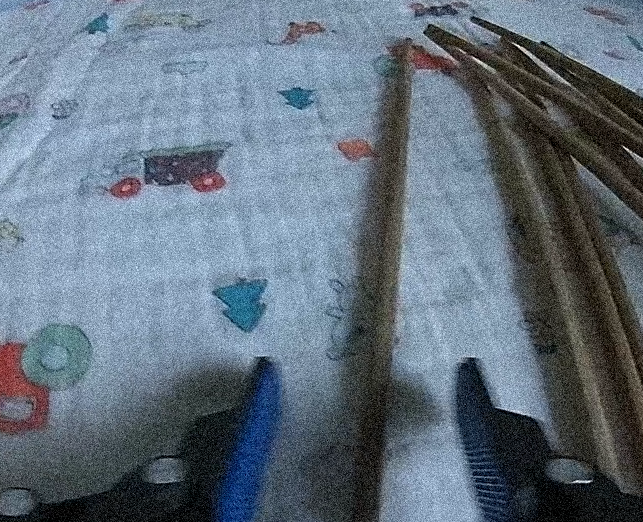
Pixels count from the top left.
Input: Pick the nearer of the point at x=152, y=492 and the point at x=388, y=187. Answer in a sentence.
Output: When the point at x=152, y=492 and the point at x=388, y=187 are compared by distance to the camera, the closer is the point at x=152, y=492.
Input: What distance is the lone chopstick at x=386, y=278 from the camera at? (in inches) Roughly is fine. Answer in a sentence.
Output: The lone chopstick at x=386, y=278 is at a depth of 6 inches.
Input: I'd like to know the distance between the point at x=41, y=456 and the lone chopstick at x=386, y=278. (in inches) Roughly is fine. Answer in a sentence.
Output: The straight-line distance between the point at x=41, y=456 and the lone chopstick at x=386, y=278 is 4 inches.
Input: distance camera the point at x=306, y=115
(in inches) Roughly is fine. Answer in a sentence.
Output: The point at x=306, y=115 appears at a camera distance of 8 inches.
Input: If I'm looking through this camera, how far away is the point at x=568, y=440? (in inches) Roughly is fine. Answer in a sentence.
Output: The photo places the point at x=568, y=440 at a depth of 5 inches.
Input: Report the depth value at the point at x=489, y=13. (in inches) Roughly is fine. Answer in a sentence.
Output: The point at x=489, y=13 lies at roughly 12 inches from the camera.
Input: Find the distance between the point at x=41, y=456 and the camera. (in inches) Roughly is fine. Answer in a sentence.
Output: The scene depth at the point at x=41, y=456 is 4 inches.
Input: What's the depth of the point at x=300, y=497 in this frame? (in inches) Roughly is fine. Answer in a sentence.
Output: From the viewpoint of this photo, the point at x=300, y=497 is 4 inches away.
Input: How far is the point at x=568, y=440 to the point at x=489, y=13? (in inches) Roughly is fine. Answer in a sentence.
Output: The distance of the point at x=568, y=440 from the point at x=489, y=13 is about 11 inches.
